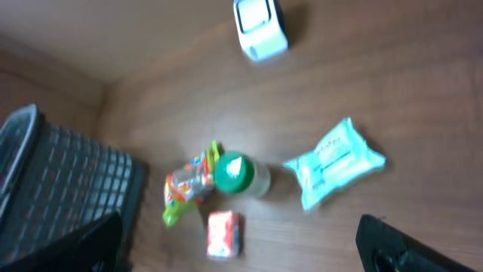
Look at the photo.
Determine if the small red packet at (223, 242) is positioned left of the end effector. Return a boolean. True
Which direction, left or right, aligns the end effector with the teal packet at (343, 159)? My answer: right.
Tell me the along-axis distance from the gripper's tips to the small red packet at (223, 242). Roughly 23.0 centimetres.
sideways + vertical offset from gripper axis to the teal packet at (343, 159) To line the gripper up with the teal packet at (343, 159) in its own frame, it should move 14.5 centimetres right and 10.4 centimetres down.
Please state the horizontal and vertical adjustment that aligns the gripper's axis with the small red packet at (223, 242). It's 2.8 centimetres left and 26.8 centimetres down in the gripper's frame.
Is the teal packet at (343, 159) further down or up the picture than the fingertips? In the picture, the teal packet at (343, 159) appears further up.
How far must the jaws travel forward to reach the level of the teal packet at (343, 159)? About 23.0 centimetres along the axis.
